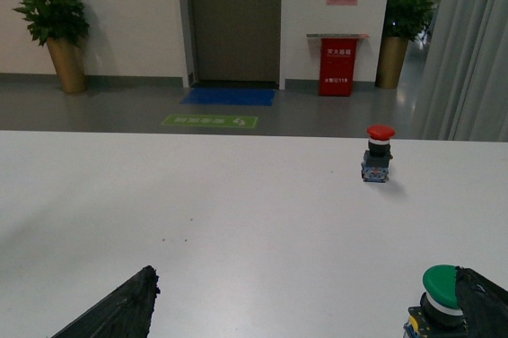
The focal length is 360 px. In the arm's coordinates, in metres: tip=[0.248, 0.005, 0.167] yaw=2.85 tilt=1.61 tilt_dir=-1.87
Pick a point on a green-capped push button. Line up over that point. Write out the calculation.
Green-capped push button: at (441, 319)
Where the gripper would land: below the picture
Gap right in the picture ≈ 0.102 m
Gap up in the picture ≈ 0.093 m
Picture right, in the arm's axes = (cos(yaw), sin(yaw)) = (cos(2.85), sin(2.85)) = (-0.958, 0.287)
Picture up, in the arm's axes = (-sin(yaw), cos(yaw)) = (-0.287, -0.958)
Move = gap right × picture right + gap up × picture up = 0.102 × (-0.958, 0.287) + 0.093 × (-0.287, -0.958) = (-0.124, -0.060) m
Goal = tip + move = (0.248, 0.005) + (-0.124, -0.060) = (0.124, -0.055) m
Length of the move = √((-0.124)² + (-0.060)²) = 0.138 m
Lined up before moving (within 0.02 m)? 0.138 ≥ 0.02, so no
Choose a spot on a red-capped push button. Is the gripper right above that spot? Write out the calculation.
Red-capped push button: at (378, 153)
Where the gripper would land: below the picture
Gap right in the picture ≈ 0.136 m
Gap up in the picture ≈ 0.384 m
Picture right, in the arm's axes = (cos(yaw), sin(yaw)) = (cos(2.85), sin(2.85)) = (-0.958, 0.287)
Picture up, in the arm's axes = (-sin(yaw), cos(yaw)) = (-0.287, -0.958)
Move = gap right × picture right + gap up × picture up = 0.136 × (-0.958, 0.287) + 0.384 × (-0.287, -0.958) = (-0.240, -0.329) m
Goal = tip + move = (0.248, 0.005) + (-0.240, -0.329) = (0.008, -0.324) m
Length of the move = √((-0.240)² + (-0.329)²) = 0.407 m
Lined up (within 0.02 m)? 0.407 ≥ 0.02, so no
